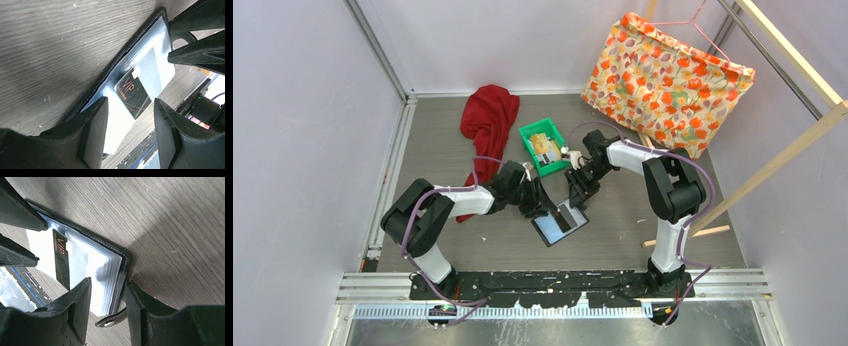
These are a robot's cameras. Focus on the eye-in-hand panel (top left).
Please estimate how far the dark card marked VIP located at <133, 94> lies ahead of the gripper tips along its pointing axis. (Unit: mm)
The dark card marked VIP located at <133, 94>: 21 millimetres.
